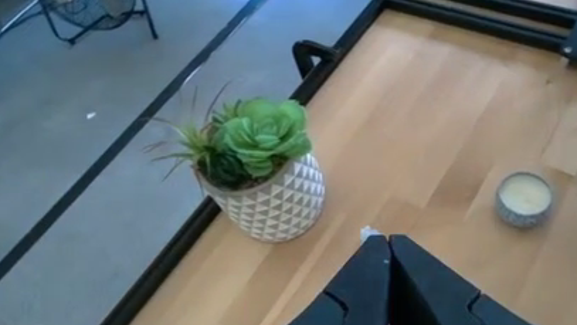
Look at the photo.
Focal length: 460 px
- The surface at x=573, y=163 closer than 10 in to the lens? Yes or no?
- No
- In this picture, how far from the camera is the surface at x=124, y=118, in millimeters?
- 2124 mm
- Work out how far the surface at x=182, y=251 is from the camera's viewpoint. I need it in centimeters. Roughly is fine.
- 61 cm
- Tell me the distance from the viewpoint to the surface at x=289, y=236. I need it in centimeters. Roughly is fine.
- 58 cm
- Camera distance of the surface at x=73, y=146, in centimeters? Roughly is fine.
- 211 cm
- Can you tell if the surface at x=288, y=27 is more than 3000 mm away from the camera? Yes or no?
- No
